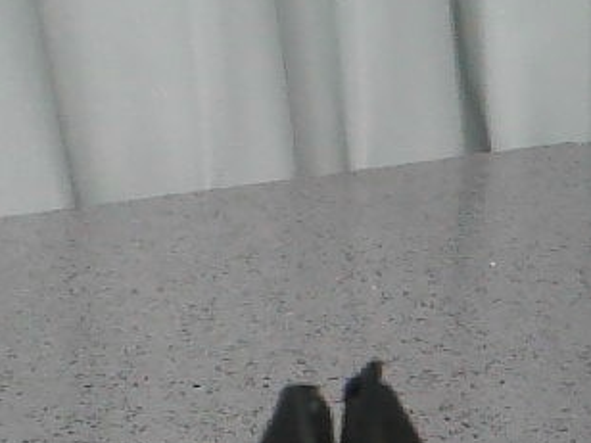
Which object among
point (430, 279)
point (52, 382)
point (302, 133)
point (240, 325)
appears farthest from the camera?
point (302, 133)

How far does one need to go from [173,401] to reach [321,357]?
0.234 ft

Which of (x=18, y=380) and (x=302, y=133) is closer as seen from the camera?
(x=18, y=380)

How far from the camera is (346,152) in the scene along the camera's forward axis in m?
0.705

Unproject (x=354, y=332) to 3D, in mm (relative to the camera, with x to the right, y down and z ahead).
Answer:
(29, 54, 463)

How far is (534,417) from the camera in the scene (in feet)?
1.262

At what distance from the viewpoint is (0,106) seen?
0.627m

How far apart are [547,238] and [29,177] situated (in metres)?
0.344

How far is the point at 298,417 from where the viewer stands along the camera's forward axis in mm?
102

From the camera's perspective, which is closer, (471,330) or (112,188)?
(471,330)

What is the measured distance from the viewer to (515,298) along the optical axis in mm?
485

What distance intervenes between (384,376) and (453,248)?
0.151 m

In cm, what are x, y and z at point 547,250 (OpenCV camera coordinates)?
(14.5, 1.7, 53.9)

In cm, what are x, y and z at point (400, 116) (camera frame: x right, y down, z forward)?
(7.8, -7.8, 69.6)

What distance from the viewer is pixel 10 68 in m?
0.621

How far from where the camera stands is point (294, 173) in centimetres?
70.0

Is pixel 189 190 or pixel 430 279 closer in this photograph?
pixel 430 279

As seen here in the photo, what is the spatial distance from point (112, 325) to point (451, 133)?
33.1 centimetres

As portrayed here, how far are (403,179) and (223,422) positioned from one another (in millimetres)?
315

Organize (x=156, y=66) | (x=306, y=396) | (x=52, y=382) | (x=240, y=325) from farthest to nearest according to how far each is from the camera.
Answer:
1. (x=156, y=66)
2. (x=240, y=325)
3. (x=52, y=382)
4. (x=306, y=396)

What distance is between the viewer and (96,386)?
436 mm

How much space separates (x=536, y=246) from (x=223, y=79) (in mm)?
242

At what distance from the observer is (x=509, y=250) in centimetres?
54.3
